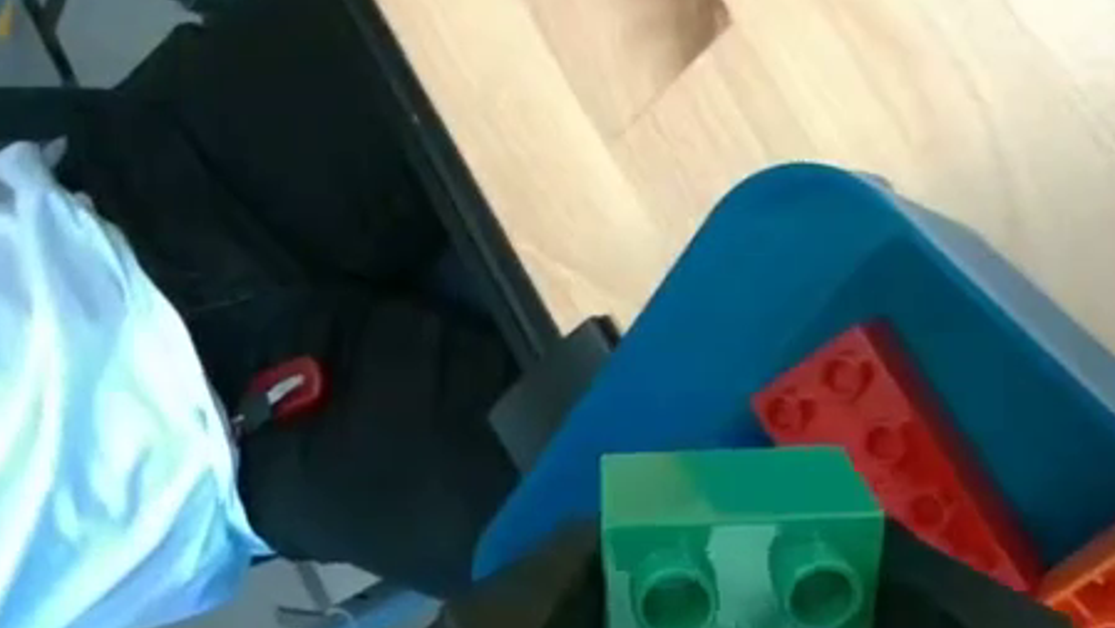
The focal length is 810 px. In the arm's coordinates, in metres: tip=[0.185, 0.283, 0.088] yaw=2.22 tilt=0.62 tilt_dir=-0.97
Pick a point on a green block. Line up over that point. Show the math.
Green block: at (741, 529)
Where the gripper would land: (735, 543)
Gap right in the image ≈ 0.010 m
Gap up in the image ≈ 0.011 m
Image right, in the arm's axes = (cos(yaw), sin(yaw)) = (cos(2.22), sin(2.22)) = (-0.605, 0.797)
Image up, in the arm's axes = (-sin(yaw), cos(yaw)) = (-0.797, -0.605)
Move = gap right · image right + gap up · image up = 0.010 · (-0.605, 0.797) + 0.011 · (-0.797, -0.605) = (-0.015, 0.001) m
Goal = tip + move = (0.185, 0.283) + (-0.015, 0.001) = (0.170, 0.284) m
Length of the move = √((-0.015)² + 0.001²) = 0.015 m
Lined up already (within 0.02 m)? 0.015 < 0.02, so yes
